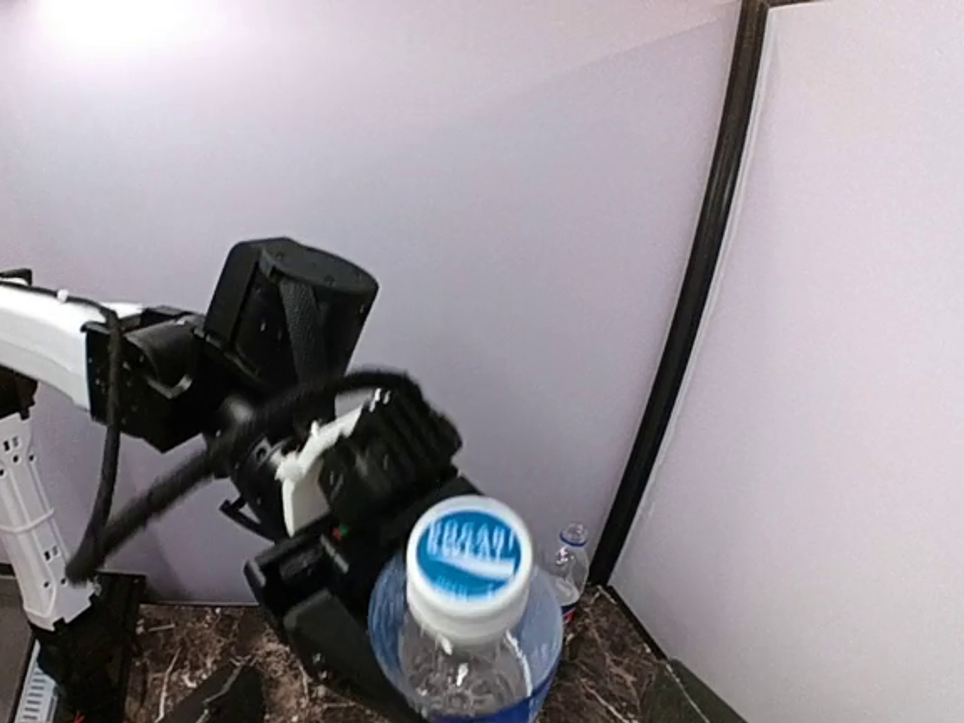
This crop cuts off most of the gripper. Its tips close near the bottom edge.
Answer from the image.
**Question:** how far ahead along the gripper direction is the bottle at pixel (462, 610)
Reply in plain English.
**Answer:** Along where the gripper points, the separation between its tips and the bottle at pixel (462, 610) is 3.1cm.

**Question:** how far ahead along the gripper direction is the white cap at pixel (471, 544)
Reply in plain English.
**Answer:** Along where the gripper points, the separation between its tips and the white cap at pixel (471, 544) is 4.2cm.

